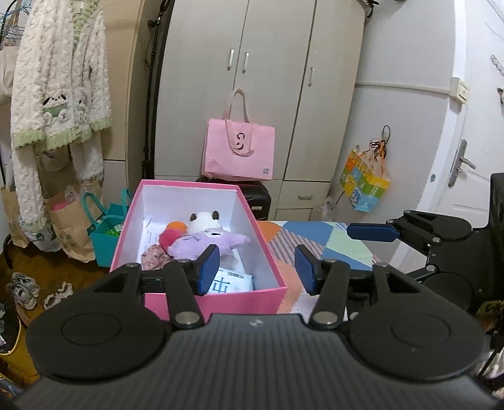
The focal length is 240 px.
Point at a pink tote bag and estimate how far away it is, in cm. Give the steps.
Position in the image: (238, 151)
Edges: (207, 132), (274, 138)
Span in pixels = sqrt((274 - 207)**2 + (138 - 132)**2) = 67 px
Actual span ~ 31.3 cm
Depth = focal length * actual span / span in pixels = 240 * 31.3 / 67 = 112.1 cm
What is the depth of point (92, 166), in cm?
97.7
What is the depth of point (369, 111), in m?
1.114
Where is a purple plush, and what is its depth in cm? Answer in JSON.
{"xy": [188, 247], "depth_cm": 31.3}
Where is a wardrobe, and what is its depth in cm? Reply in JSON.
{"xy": [291, 54], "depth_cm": 100.4}
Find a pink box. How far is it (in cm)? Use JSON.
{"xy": [160, 202], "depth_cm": 45.9}
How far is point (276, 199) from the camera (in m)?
1.358
